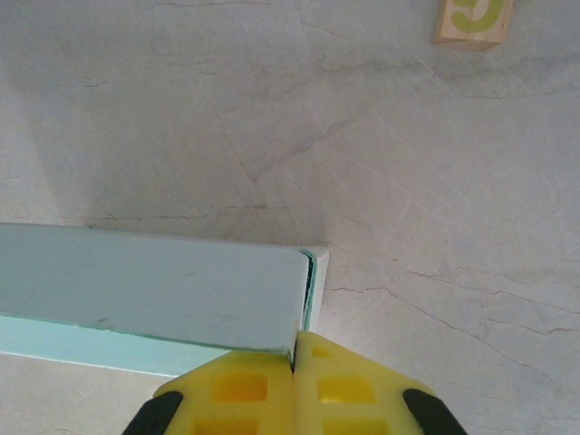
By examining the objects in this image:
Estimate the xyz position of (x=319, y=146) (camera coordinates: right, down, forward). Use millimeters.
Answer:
(19, -40, 197)

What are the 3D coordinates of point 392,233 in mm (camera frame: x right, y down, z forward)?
(59, 8, 198)

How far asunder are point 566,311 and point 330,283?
0.13 metres

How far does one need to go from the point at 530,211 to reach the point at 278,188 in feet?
0.44

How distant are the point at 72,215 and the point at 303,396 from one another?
21.8 centimetres

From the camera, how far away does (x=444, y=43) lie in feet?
0.58

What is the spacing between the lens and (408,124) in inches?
7.41

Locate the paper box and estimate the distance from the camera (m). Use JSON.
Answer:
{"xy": [154, 286], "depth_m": 0.090}

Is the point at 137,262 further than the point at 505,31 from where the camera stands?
No

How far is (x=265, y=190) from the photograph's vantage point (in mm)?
205

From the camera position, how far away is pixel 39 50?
214mm

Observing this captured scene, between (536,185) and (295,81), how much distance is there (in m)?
0.14

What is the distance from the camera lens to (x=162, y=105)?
8.15 inches

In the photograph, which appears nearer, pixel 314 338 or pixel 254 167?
pixel 314 338

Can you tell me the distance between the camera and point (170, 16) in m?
0.20

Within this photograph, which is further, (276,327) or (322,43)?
(322,43)

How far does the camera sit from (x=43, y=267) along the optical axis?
0.10m

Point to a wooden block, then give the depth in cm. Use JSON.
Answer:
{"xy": [473, 21], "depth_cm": 16.4}

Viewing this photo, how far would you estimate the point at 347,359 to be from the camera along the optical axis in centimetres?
7.5
